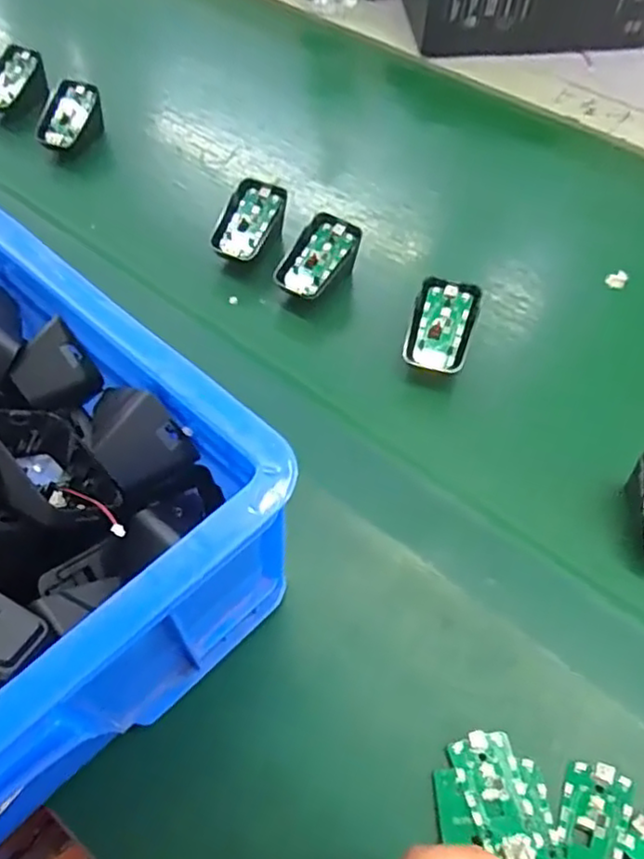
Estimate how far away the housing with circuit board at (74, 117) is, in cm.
63.0
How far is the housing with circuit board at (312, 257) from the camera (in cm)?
52.8
